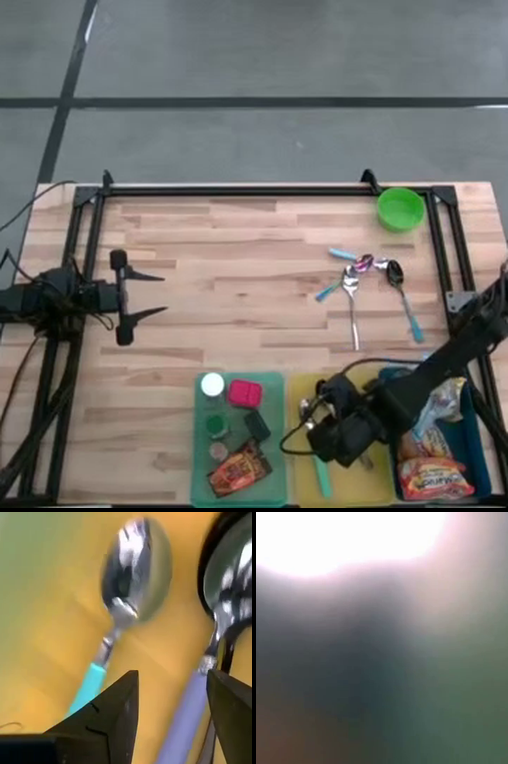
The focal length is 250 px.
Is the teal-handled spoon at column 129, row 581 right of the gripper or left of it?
left
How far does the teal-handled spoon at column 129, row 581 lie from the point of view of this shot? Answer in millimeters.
126
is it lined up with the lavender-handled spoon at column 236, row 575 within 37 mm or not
no
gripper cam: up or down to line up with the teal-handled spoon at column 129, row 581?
up
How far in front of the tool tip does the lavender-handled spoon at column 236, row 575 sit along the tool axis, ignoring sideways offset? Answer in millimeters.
26
